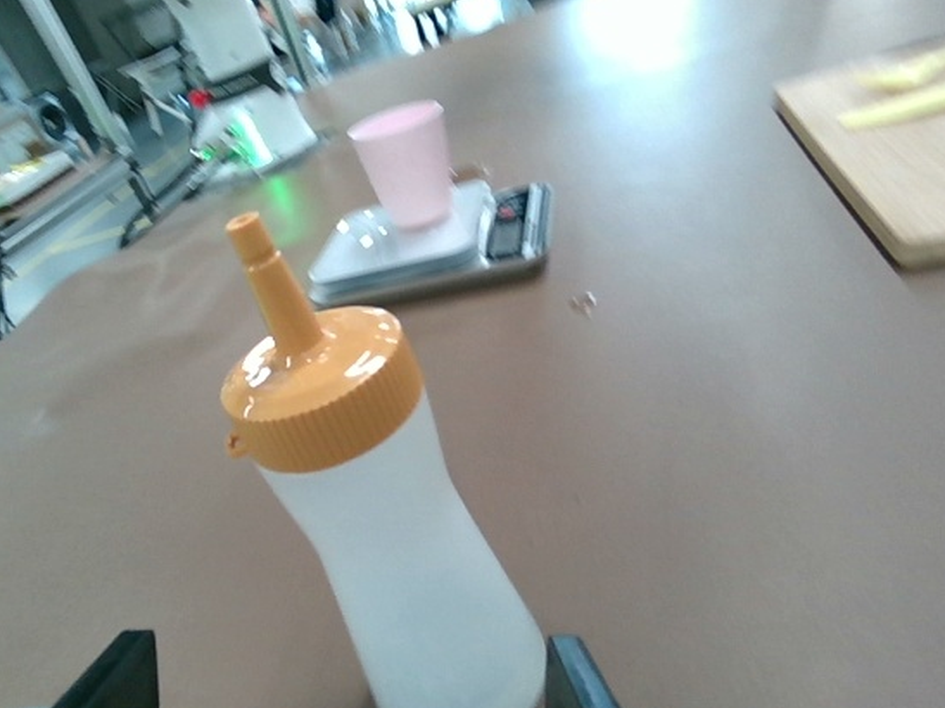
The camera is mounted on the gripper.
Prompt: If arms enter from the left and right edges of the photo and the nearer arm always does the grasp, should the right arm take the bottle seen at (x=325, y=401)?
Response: No

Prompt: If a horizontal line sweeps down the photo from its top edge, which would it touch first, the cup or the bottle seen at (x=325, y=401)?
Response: The cup

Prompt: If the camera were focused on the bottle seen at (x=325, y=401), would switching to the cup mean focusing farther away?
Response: Yes

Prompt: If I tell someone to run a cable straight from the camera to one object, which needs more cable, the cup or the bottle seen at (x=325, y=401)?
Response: The cup

